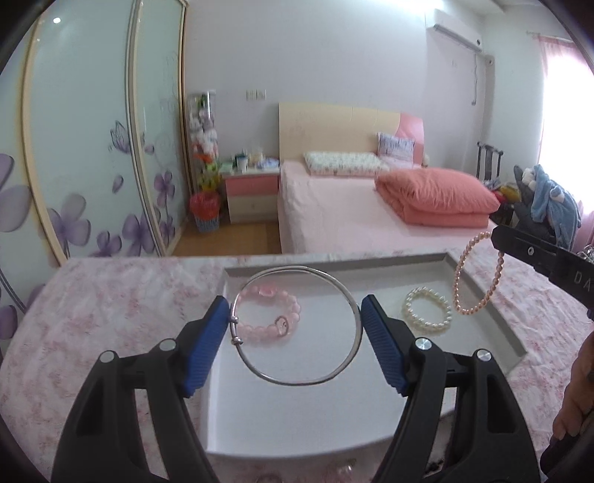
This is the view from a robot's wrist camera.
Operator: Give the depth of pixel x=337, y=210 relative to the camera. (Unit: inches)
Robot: I'd say 47.2 in.
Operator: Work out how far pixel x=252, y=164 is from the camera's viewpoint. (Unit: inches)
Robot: About 72.8 in.
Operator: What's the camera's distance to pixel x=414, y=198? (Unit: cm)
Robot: Estimated at 99.7 cm.
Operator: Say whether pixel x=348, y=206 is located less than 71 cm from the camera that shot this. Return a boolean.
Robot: false
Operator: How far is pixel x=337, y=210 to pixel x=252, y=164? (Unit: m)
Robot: Best guess: 1.009 m.
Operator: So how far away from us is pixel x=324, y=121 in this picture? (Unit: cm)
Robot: About 183.4 cm.
